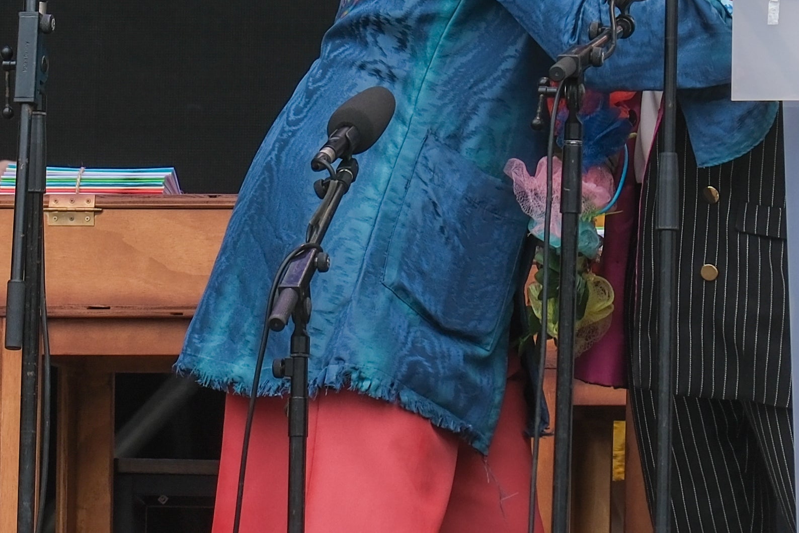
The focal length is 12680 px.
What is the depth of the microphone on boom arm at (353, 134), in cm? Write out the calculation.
Opposite edges: (310, 166), (391, 92)
Physical span ≈ 14.3 cm
Apparent span = √((391 - 310)² + (166 - 92)²) = 110 px
Depth = focal length × physical span / apparent span = 12680 × 14.3 / 110 = 1648.4 cm
